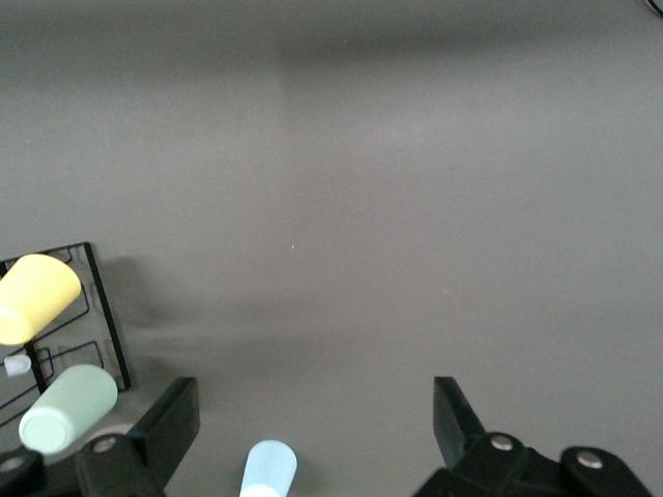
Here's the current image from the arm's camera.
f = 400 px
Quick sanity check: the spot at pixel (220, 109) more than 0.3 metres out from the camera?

Yes.

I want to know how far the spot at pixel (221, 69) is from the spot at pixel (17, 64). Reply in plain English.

About 0.270 metres.

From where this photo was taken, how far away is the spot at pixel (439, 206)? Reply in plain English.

Looks like 0.534 metres.

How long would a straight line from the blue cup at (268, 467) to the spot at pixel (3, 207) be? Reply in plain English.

It's about 0.518 metres.

